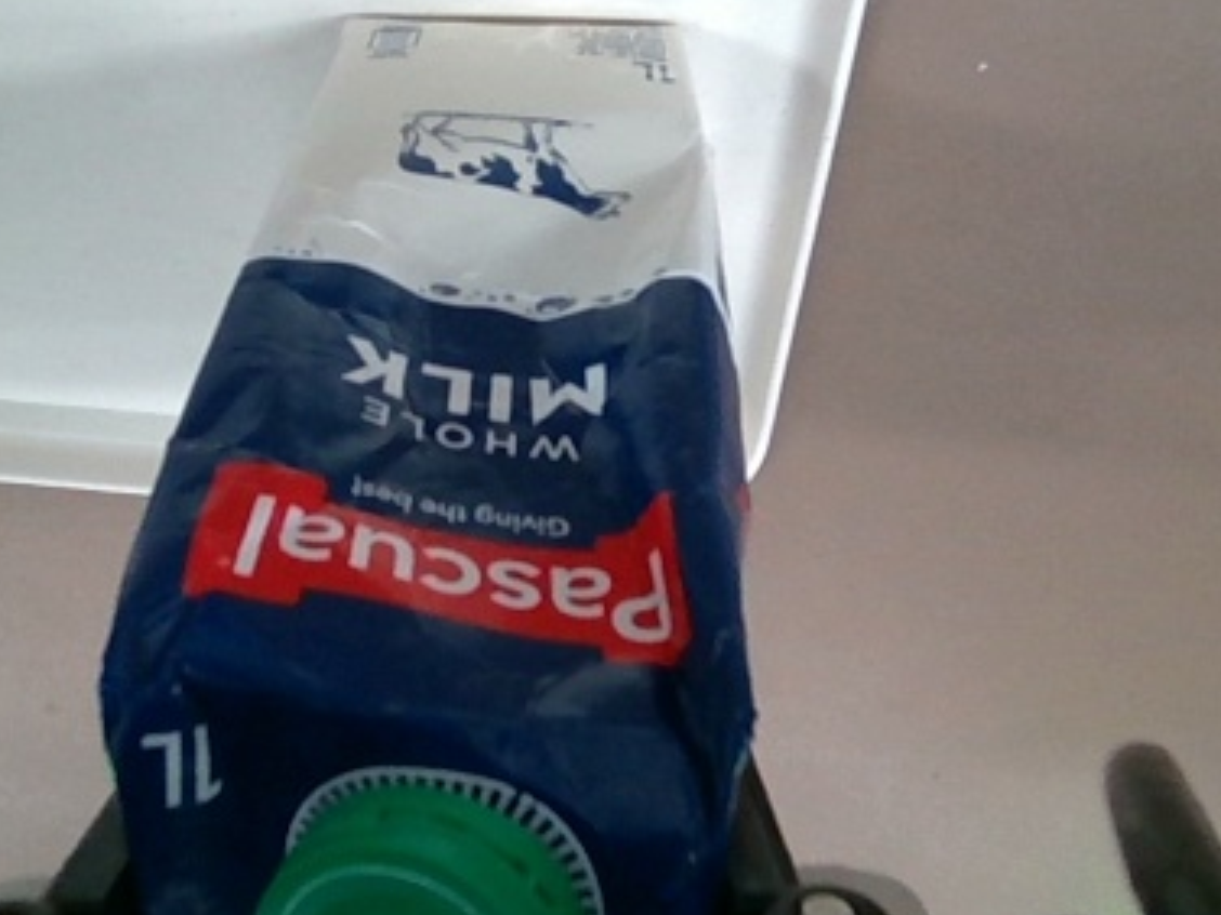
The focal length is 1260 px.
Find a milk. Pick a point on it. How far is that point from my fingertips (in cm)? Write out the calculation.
Where the fingertips would meet: pixel (444, 790), depth ≈ 16.4 cm
Milk: pixel (440, 624), depth ≈ 11.0 cm
Ahead = object depth - fingertip depth = 11.0 - 16.4 = -5.4 cm
Right of the fingertips ≈ 0.3 cm
Down from the fingertips ≈ -3.4 cm
Total distance = √(ahead² + right² + down²) = √((-5.4)² + 0.3² + (-3.4)²) = 6.4 cm
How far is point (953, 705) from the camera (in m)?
0.40
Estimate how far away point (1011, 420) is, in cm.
33.4
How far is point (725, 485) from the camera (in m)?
0.13
